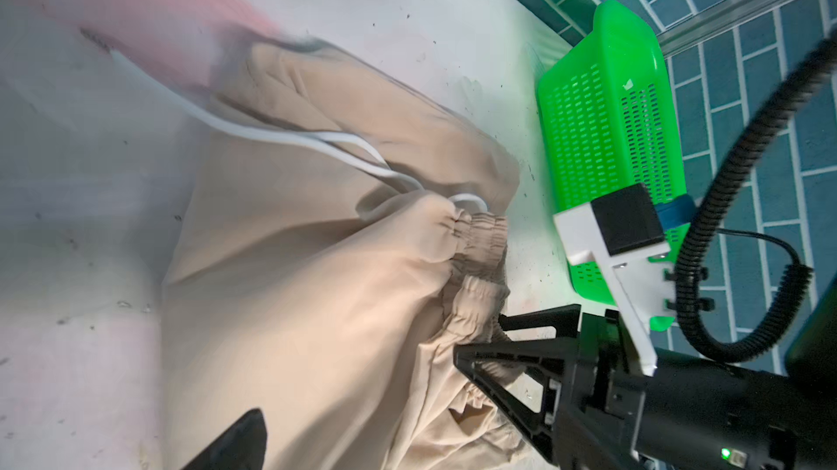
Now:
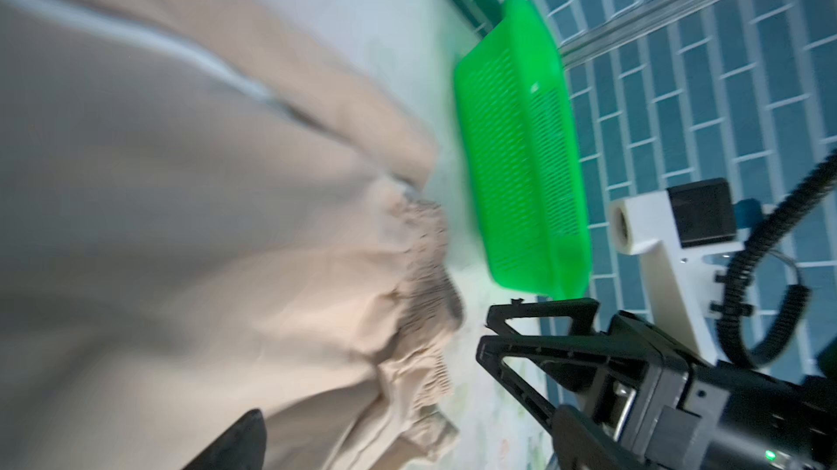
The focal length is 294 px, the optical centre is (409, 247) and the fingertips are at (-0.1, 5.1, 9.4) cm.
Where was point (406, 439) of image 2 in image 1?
[490, 443]
